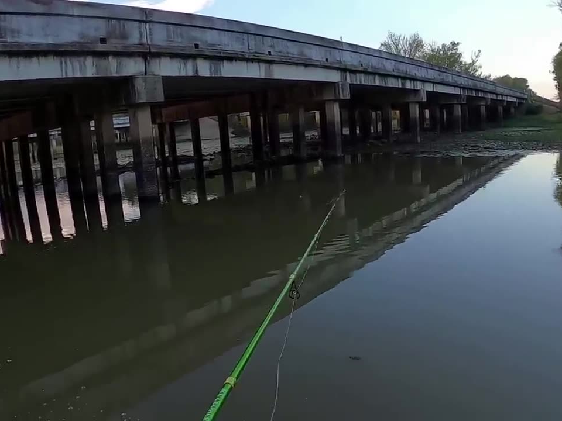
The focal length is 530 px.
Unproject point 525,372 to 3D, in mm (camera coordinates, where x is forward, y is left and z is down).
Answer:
(4070, -1850, 1232)

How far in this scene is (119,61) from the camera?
1261 centimetres

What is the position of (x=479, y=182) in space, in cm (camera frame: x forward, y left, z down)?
(1498, -554, -80)

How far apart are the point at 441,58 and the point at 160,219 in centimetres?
7412

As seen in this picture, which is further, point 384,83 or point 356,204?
point 384,83

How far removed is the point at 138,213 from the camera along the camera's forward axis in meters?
13.9

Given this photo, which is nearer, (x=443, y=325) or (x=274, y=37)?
(x=443, y=325)

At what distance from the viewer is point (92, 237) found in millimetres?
10962

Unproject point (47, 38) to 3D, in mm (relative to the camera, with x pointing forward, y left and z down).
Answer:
(11155, 5036, -3700)

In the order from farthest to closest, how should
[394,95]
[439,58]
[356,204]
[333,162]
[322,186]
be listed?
[439,58] > [394,95] > [333,162] > [322,186] > [356,204]

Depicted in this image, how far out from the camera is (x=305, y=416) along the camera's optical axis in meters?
3.61

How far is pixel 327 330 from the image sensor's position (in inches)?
198

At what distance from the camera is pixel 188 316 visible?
19.1 feet

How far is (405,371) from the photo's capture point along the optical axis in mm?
4163

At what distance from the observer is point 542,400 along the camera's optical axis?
3.71 metres

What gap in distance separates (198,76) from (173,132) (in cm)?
1945

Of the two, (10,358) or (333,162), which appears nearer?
(10,358)

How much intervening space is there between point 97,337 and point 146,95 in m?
9.16

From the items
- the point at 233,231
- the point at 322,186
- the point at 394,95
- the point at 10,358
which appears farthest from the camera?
the point at 394,95

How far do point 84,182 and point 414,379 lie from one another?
15.3 meters

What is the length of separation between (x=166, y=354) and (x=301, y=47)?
1706cm

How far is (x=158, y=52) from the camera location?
13348 millimetres

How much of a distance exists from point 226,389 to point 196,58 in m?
13.0
